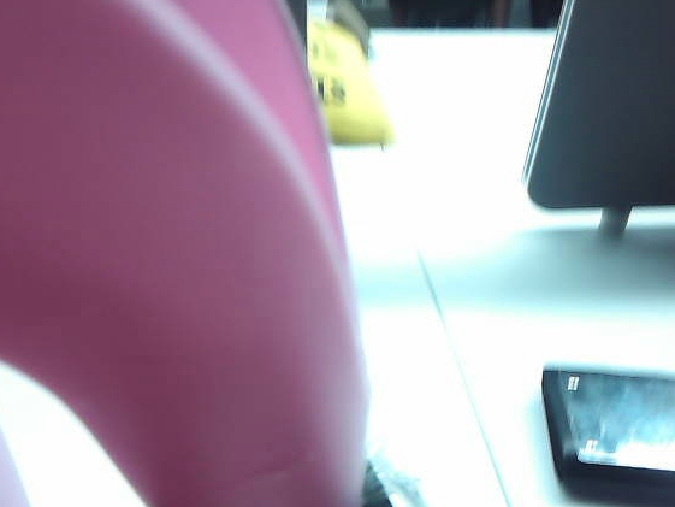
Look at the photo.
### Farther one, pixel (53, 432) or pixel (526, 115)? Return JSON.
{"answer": "pixel (526, 115)"}

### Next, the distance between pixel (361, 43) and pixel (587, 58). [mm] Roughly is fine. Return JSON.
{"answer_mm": 599}

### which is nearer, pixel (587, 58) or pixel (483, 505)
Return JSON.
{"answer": "pixel (483, 505)"}

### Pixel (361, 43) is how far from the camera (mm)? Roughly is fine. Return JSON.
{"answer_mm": 978}

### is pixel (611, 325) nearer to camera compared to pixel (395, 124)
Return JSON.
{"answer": true}

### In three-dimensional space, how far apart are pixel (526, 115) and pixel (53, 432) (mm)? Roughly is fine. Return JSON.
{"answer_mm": 743}

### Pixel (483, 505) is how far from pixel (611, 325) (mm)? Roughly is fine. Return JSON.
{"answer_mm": 207}

